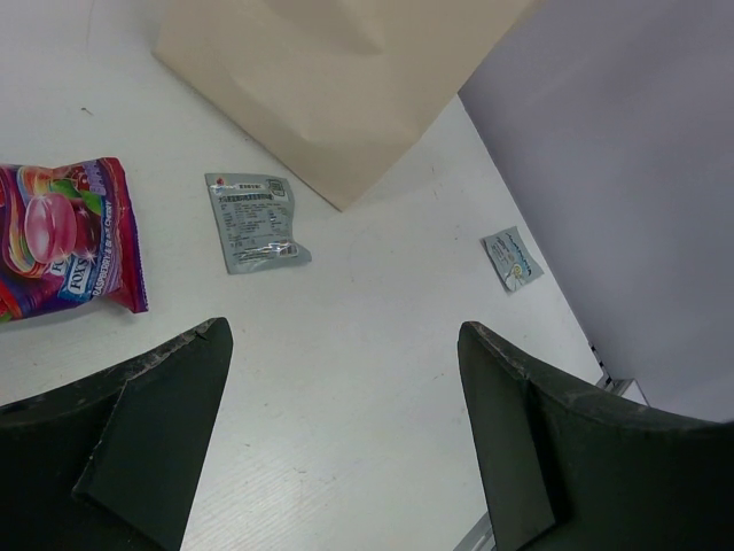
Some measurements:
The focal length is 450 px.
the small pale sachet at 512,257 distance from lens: 69.1 centimetres
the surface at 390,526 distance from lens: 42.8 centimetres
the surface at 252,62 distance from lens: 42.3 centimetres
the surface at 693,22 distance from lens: 58.1 centimetres
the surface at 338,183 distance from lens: 49.4 centimetres
